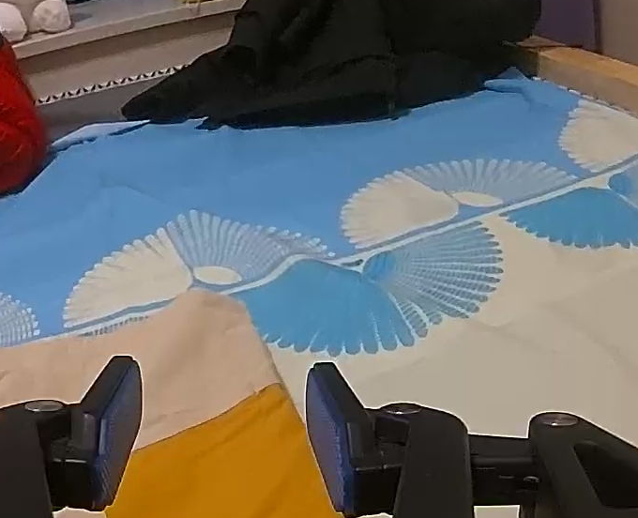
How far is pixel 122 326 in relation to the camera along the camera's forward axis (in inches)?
23.55

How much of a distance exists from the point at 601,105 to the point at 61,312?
2.411 ft

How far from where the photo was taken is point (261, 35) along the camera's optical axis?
111.2 centimetres

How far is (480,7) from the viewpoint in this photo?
1.011 m

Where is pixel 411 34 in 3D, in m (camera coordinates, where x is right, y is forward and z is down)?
(0.148, 1.038, -0.343)

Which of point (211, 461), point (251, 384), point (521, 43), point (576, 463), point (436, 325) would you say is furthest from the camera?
point (521, 43)

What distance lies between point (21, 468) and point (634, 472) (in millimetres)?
76

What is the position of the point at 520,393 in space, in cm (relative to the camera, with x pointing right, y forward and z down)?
(13.8, 45.7, 9.2)

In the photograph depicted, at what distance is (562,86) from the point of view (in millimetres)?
992

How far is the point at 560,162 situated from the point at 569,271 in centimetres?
24.1

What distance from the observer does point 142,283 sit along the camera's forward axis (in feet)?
2.169

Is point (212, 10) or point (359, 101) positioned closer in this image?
point (359, 101)

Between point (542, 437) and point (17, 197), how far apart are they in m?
0.958

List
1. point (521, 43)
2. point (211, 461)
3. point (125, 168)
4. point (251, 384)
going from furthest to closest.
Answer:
point (521, 43) → point (125, 168) → point (251, 384) → point (211, 461)

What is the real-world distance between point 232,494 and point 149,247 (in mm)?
397

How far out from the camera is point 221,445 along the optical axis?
42.5 centimetres

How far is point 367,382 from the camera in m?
0.494

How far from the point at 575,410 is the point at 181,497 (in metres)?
0.254

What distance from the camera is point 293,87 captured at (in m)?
1.045

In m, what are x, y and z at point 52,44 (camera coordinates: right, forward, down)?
(-0.550, 1.332, -0.446)

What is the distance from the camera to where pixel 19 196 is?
92.6cm

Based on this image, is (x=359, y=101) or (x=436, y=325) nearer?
(x=436, y=325)

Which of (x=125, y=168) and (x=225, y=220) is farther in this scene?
(x=125, y=168)
